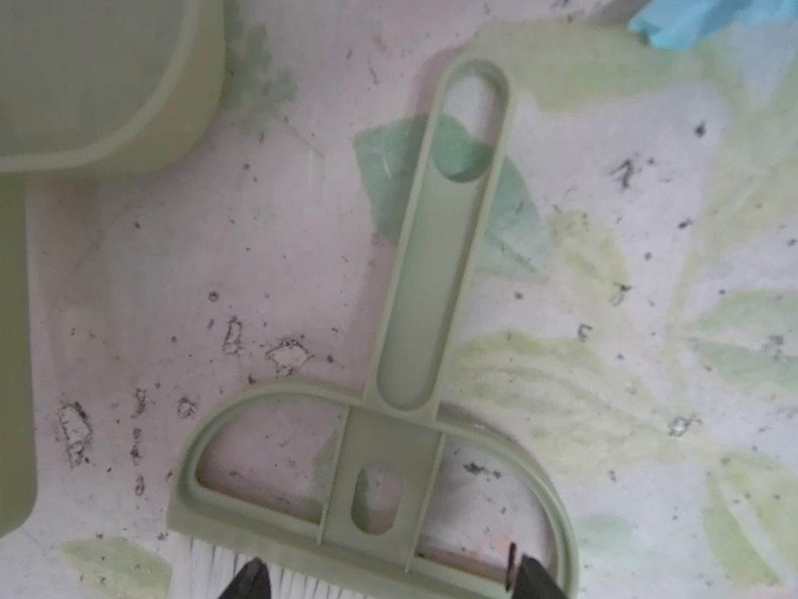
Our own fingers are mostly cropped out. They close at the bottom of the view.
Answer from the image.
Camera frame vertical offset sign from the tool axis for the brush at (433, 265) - up
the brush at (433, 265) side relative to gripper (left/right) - right
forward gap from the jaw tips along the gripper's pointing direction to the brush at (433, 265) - 43 mm
